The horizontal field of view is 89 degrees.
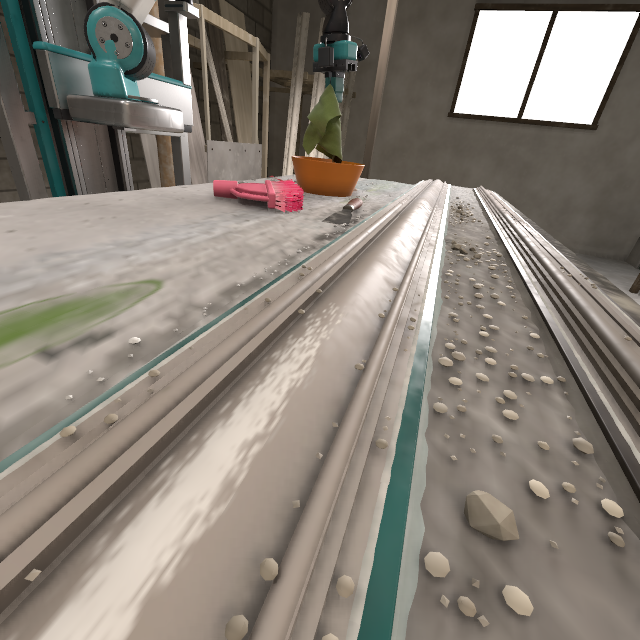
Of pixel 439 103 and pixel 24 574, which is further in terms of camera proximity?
pixel 439 103

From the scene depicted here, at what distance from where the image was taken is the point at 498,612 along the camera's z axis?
10.0 centimetres

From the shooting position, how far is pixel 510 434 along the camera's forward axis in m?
0.166

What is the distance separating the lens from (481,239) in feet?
1.913

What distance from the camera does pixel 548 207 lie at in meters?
4.288

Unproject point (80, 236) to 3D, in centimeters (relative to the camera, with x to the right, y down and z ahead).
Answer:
(-26.7, -9.3, 36.3)

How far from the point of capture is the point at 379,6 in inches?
159.00

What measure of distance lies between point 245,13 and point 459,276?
17.268 feet

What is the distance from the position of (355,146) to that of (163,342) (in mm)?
5286

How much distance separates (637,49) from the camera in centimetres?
345.7

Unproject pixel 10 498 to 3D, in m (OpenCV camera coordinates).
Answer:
(-0.097, 0.056, 0.102)

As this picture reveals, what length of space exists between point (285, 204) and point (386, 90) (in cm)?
484.1

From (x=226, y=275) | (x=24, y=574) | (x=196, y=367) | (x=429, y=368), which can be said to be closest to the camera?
(x=24, y=574)

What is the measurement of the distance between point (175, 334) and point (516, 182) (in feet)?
17.115

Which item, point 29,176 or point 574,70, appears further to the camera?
point 574,70

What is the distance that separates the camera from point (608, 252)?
4.266 meters

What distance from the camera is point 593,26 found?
348.9cm

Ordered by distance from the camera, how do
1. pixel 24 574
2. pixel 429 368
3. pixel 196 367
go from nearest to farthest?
pixel 24 574, pixel 196 367, pixel 429 368

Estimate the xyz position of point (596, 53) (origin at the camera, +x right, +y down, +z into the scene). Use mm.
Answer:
(3024, -2915, 3563)

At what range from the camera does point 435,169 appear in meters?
4.554

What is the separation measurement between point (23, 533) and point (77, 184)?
93.0 centimetres

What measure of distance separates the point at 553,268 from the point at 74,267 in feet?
1.619

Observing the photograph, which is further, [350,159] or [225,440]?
[350,159]
